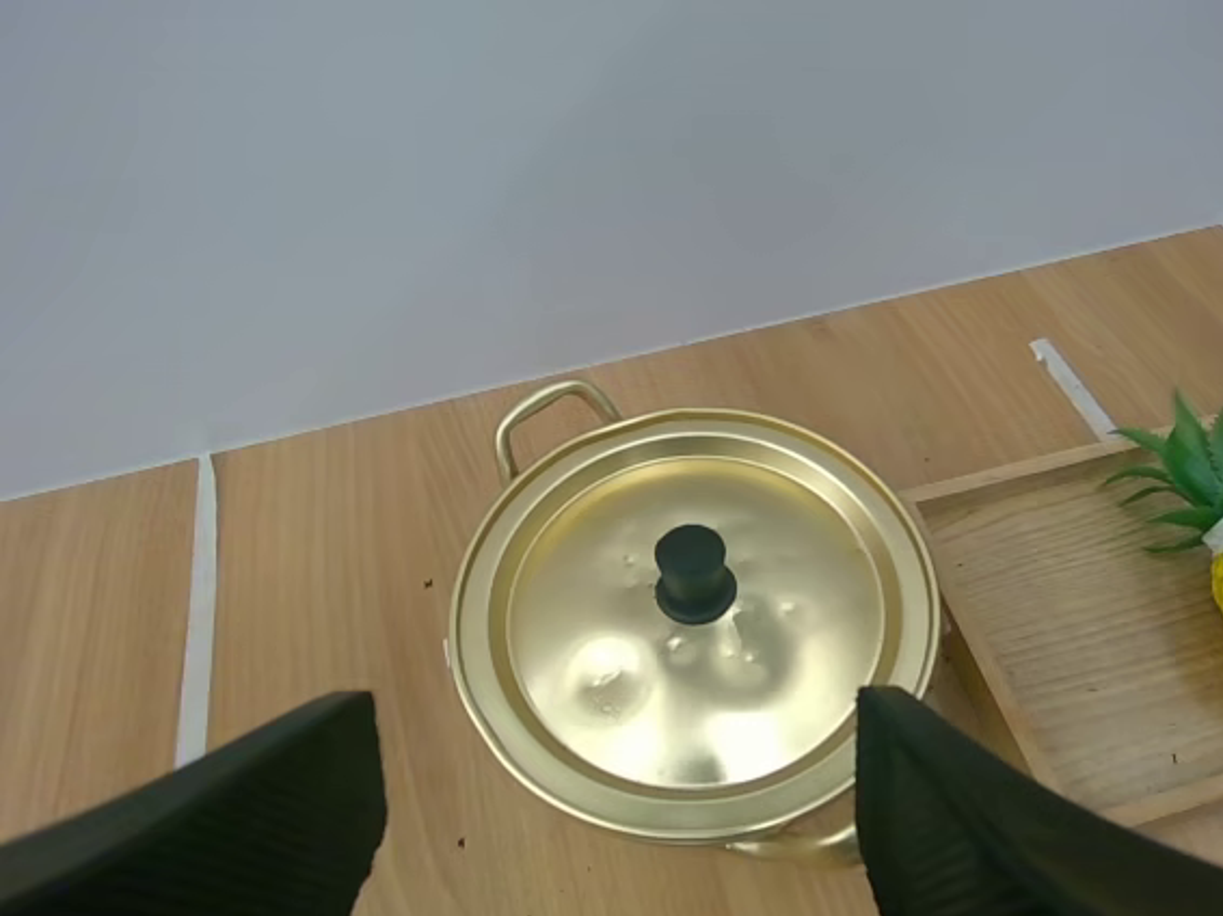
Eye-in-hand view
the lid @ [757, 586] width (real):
0.17 metres
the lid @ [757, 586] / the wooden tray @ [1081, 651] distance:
0.15 metres
